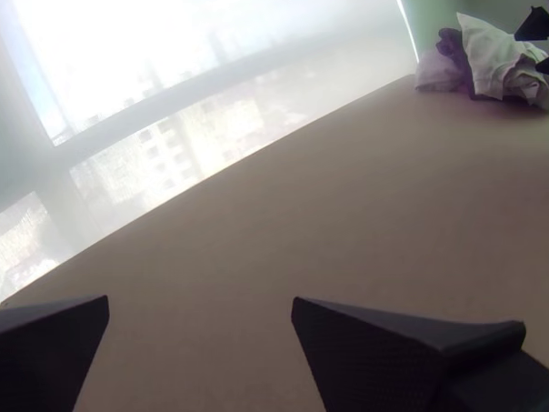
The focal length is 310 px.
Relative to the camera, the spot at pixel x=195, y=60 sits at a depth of 25.4in.
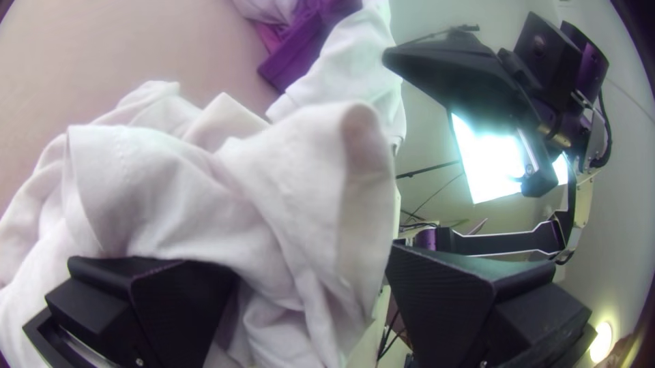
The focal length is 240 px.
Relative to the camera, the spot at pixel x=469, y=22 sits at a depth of 34.8in.
